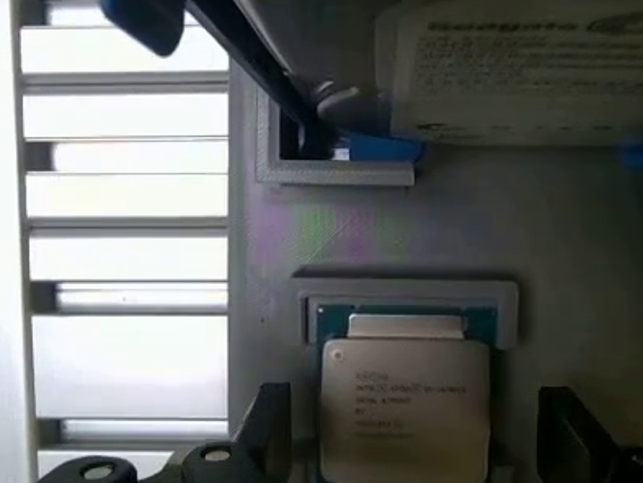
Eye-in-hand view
**Question:** Give me the range from the camera to the point at column 268, row 444. [cm] Answer in a sentence.
**Answer:** The point at column 268, row 444 is at a depth of 12.2 centimetres.

**Question:** Give me the range from the camera to the point at column 312, row 190. [cm] Answer in a sentence.
**Answer:** The point at column 312, row 190 is at a depth of 16.9 centimetres.

**Question:** Give me the range from the camera to the grey holder seen at column 506, row 305. [cm] Answer in a sentence.
**Answer:** The grey holder seen at column 506, row 305 is at a depth of 15.7 centimetres.

